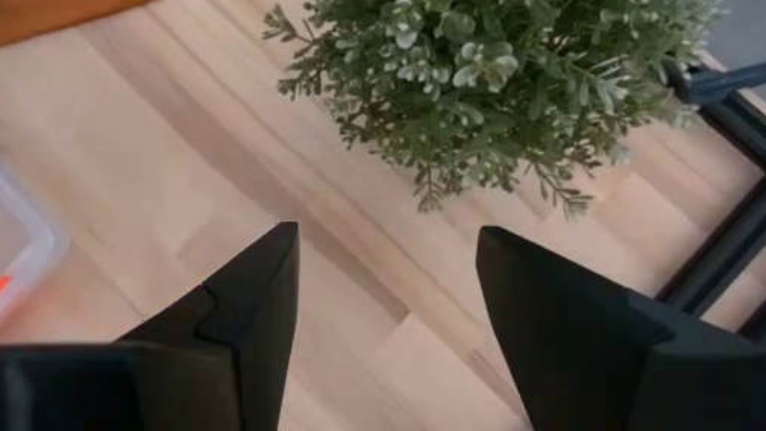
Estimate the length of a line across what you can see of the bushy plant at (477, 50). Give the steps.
Real span ≈ 16.9 cm
Endpoints: (299, 50), (701, 50)
Apparent span = 701 − 299 = 402 px
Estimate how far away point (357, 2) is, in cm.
19.4
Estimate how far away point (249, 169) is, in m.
0.37
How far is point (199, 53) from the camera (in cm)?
38.0
